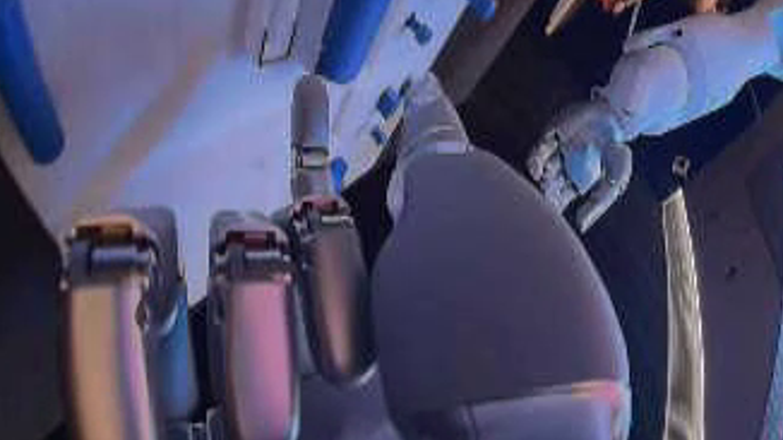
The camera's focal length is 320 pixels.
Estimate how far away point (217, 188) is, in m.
0.208
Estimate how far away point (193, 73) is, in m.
0.132
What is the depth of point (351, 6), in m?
0.146
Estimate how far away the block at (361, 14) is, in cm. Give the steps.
Actual size ≈ 2.3 cm
Edges: (335, 4), (380, 21)
Size in pixels = √((380 − 335)² + (21 − 4)²) = 48 px
Depth = focal length × actual size ÷ size in pixels = 320 × 2.3 ÷ 48 = 15.3 cm
